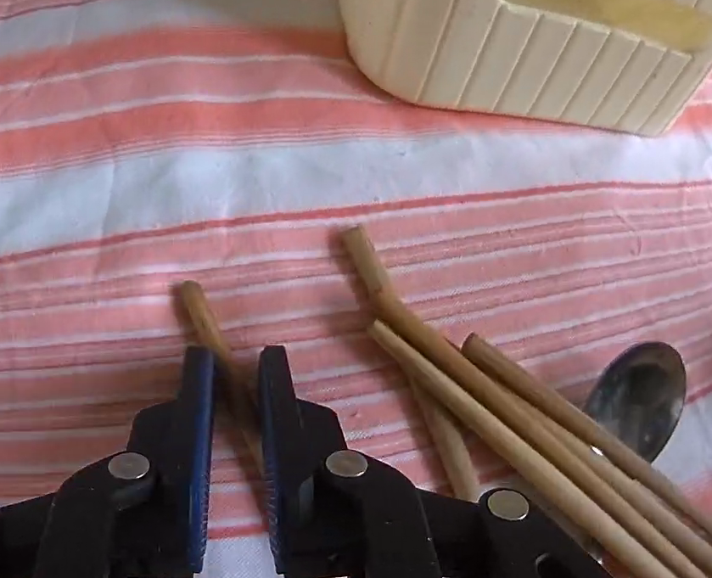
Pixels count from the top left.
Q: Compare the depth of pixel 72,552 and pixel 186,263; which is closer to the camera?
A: pixel 72,552
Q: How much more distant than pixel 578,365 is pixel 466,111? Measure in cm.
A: 3
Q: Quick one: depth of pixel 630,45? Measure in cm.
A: 15
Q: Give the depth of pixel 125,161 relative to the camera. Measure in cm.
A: 14
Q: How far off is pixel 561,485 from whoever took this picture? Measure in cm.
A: 12
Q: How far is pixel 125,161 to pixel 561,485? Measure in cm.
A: 15
